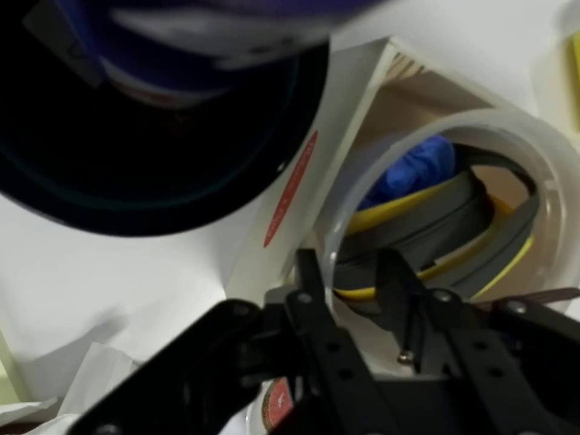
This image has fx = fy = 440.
* **depth reading for point (6, 251):** 8 inches
* **which nearer point (280, 215) vs point (127, 353):** Point (280, 215)
* **lens-to-point (98, 393) distance:** 8 inches
* **range to point (248, 217):** 9 inches
* **camera-to-point (574, 186) distance:** 7 inches
* **viewer distance to point (344, 83):** 7 inches
